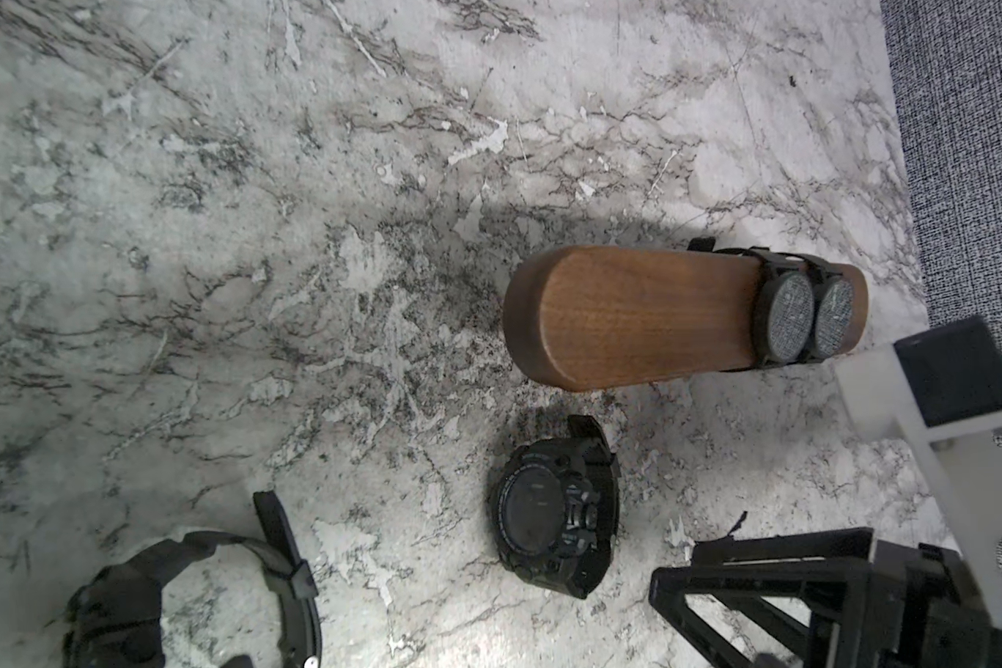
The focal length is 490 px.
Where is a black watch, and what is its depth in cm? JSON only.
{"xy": [558, 487], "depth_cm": 20.7}
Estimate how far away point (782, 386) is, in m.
0.383
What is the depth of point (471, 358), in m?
0.239
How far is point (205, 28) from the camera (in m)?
0.191
